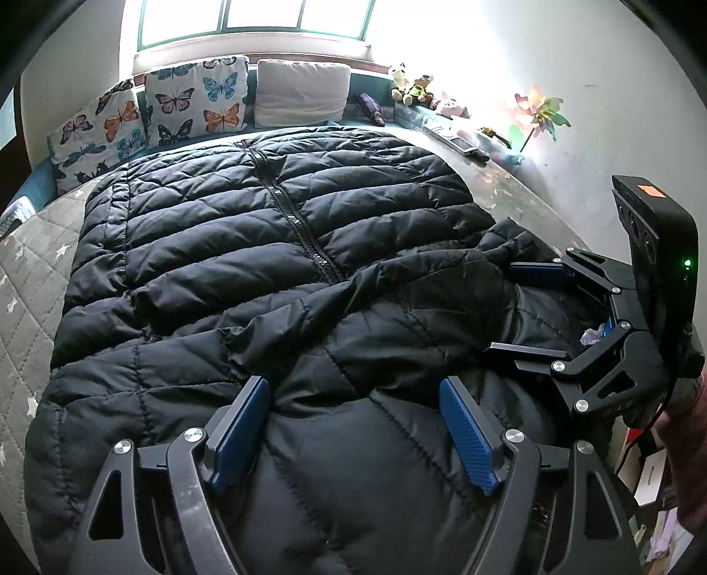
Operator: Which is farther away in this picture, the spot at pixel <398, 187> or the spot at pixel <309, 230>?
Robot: the spot at pixel <398, 187>
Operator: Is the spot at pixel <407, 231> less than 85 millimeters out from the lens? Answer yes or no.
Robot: no
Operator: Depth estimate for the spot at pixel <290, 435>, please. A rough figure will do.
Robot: 106 millimeters
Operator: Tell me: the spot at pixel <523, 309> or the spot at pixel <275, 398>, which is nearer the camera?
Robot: the spot at pixel <275, 398>
